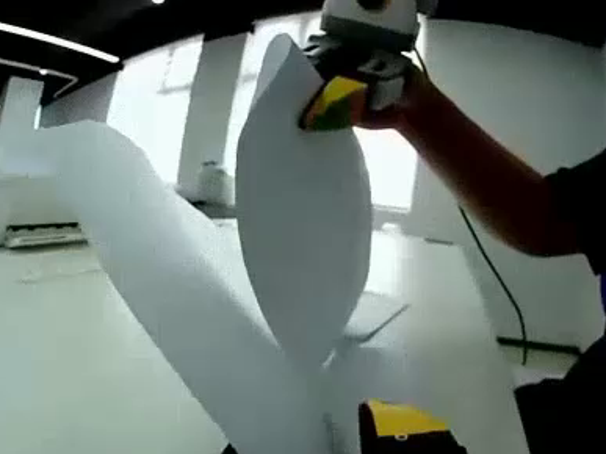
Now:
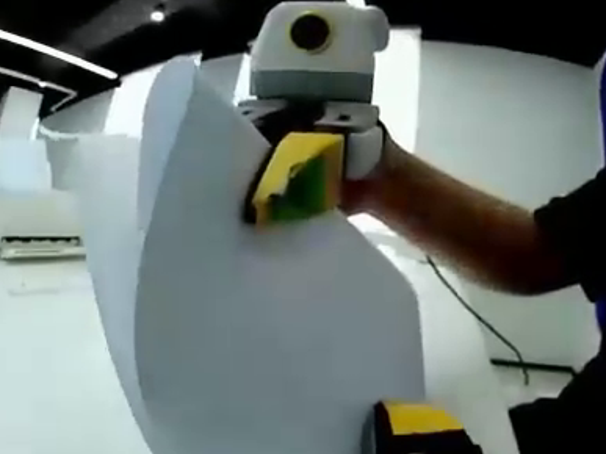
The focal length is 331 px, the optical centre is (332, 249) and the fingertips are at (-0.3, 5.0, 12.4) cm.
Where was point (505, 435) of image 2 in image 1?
[507, 420]
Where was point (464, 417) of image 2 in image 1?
[469, 398]
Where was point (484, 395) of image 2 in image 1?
[489, 375]
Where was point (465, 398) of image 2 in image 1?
[470, 378]
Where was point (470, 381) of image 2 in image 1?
[474, 361]
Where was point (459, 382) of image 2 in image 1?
[464, 362]
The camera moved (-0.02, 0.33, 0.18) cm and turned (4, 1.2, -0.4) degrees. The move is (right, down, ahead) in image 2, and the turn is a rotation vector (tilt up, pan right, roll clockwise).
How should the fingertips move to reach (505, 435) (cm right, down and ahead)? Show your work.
In image 1: (507, 420)
Lens distortion: too large to triangulate
Estimated depth: about 19.1 cm
Right of the camera: about 12.7 cm
Down from the camera: about 13.8 cm
From the fingertips = (right, down, depth) - fingertips = (12.7, 13.8, 19.1) - (-0.3, 5.0, 12.4) = (13.0, 8.8, 6.7) cm
Would closing now pinch that exact spot? no
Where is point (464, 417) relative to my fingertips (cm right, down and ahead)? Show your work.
In image 1: (469, 398)
Lens distortion: too large to triangulate
Estimated depth: about 22.3 cm
Right of the camera: about 10.4 cm
Down from the camera: about 13.3 cm
From the fingertips = (right, down, depth) - fingertips = (10.4, 13.3, 22.3) - (-0.3, 5.0, 12.4) = (10.7, 8.3, 9.9) cm
Would closing now pinch that exact spot? no
